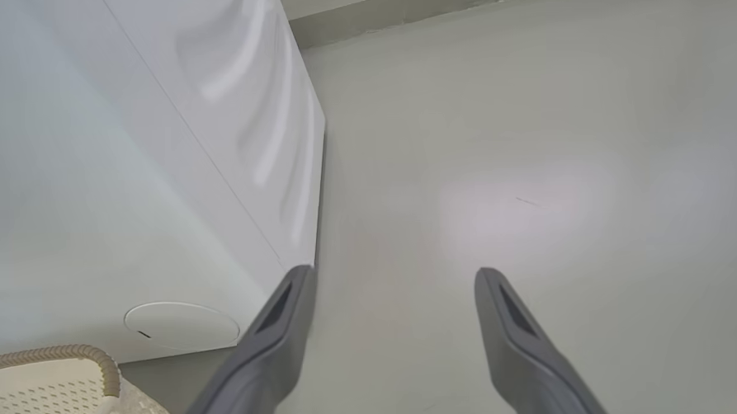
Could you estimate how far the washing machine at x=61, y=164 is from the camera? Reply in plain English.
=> From where the picture was taken, the washing machine at x=61, y=164 is about 23.3cm away.
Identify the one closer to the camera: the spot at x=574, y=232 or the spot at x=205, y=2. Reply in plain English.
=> Of the spot at x=205, y=2 and the spot at x=574, y=232, the one nearer the lens is the spot at x=205, y=2.
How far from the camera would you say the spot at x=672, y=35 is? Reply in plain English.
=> The distance from the camera to the spot at x=672, y=35 is 59.1cm.
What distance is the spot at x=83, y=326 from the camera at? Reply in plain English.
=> The depth of the spot at x=83, y=326 is 37.3cm.
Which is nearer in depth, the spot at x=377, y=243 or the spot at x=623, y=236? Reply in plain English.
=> From the camera's viewpoint, the closer of the spot at x=377, y=243 and the spot at x=623, y=236 is the spot at x=623, y=236.
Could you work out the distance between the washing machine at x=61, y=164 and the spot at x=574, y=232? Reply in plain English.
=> A straight line from the washing machine at x=61, y=164 to the spot at x=574, y=232 would be 44.4cm long.
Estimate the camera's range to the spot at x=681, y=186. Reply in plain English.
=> The spot at x=681, y=186 has a depth from the camera of 42.2cm.
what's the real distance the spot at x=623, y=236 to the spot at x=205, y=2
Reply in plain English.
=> The direct distance between the spot at x=623, y=236 and the spot at x=205, y=2 works out to 44.6cm.
